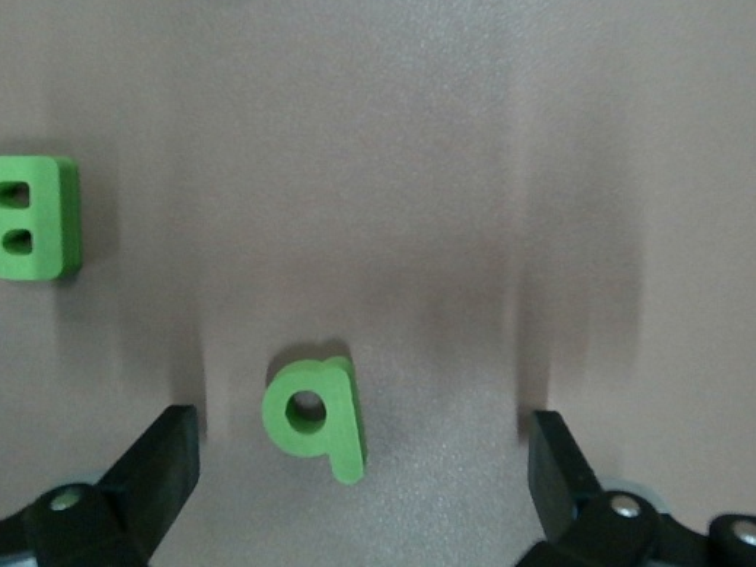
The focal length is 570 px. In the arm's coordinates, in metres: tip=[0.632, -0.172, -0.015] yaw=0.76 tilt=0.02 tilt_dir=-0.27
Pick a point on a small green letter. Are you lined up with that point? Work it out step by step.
Small green letter: pixel (22, 198)
Where the gripper would land: (365, 436)
Offset right in the picture ≈ -0.087 m
Offset up in the picture ≈ 0.072 m
Picture right, in the arm's axes = (cos(yaw), sin(yaw)) = (cos(0.76), sin(0.76)) = (0.725, 0.689)
Picture up, in the arm's axes = (-sin(yaw), cos(yaw)) = (-0.689, 0.725)
Move = offset right * picture right + offset up * picture up = -0.087 * (0.725, 0.689) + 0.072 * (-0.689, 0.725) = (-0.113, -0.008) m
Target = tip + move = (0.632, -0.172) + (-0.113, -0.008) = (0.519, -0.180) m
Length of the move = sqrt((-0.113)^2 + (-0.008)^2) = 0.113 m
Lined up (within 0.02 m)? 0.113 >= 0.02, so no
